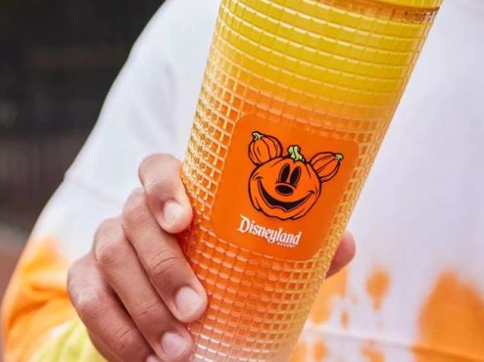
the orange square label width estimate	6 centimetres.
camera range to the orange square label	78 centimetres.
